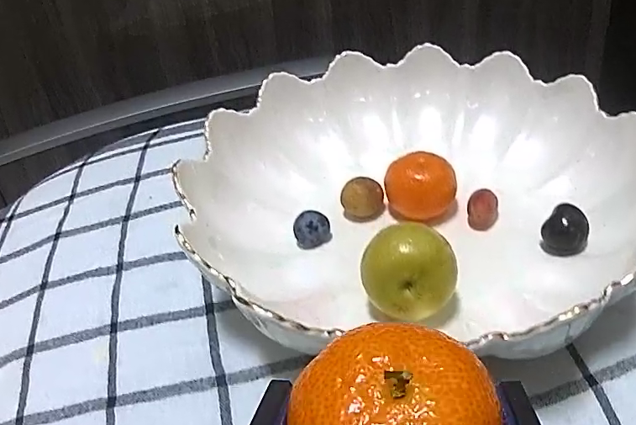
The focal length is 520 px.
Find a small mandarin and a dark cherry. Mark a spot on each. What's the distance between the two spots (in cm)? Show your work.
Small mandarin: at (419, 185), depth ≈ 30.7 cm
Dark cherry: at (565, 229), depth ≈ 28.7 cm
Gap in the image plane ≈ 8.8 cm
Depth gap = 30.7 - 28.7 = 2.0 cm
Distance = √(gap in the image plane² + depth gap²) = √(8.8² + 2.0²) = 9.0 cm
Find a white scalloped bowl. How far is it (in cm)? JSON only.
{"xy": [249, 162], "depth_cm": 33.0}
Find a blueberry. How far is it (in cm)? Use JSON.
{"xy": [312, 229], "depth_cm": 30.5}
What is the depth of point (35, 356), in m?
0.253
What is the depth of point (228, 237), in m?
0.277
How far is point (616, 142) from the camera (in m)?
0.308
